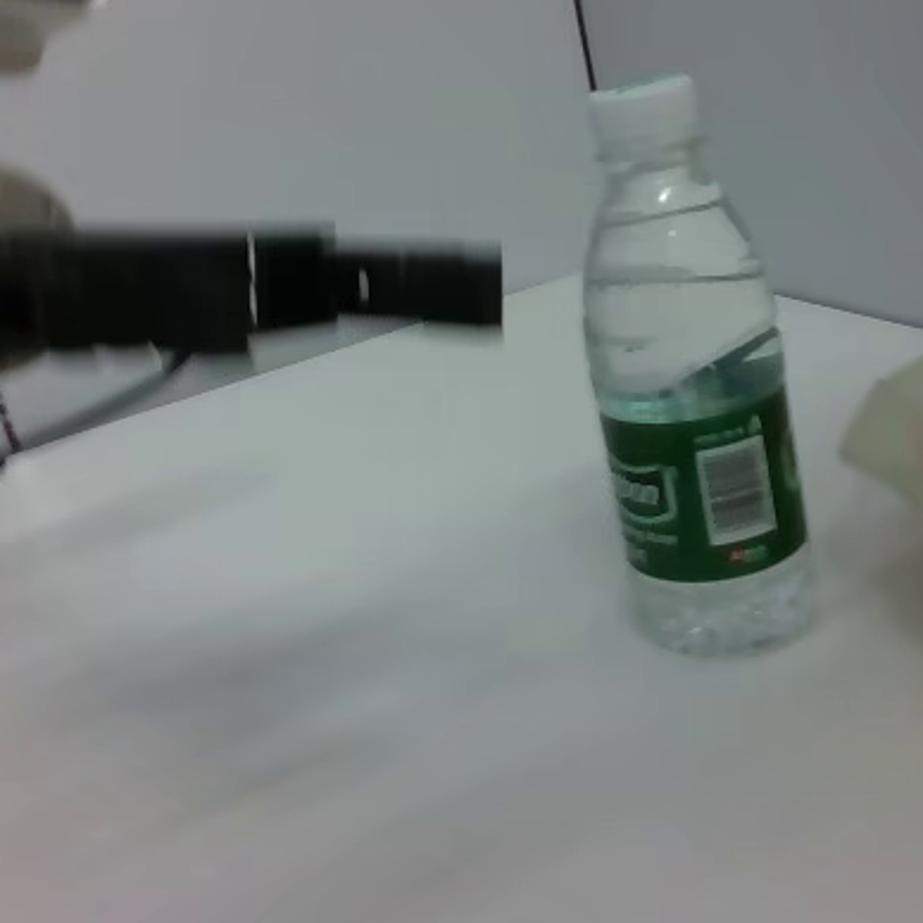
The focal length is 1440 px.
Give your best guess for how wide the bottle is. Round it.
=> Approximately 2 inches
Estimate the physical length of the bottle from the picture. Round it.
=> Approximately 7 inches
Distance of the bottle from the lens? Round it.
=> Approximately 17 inches
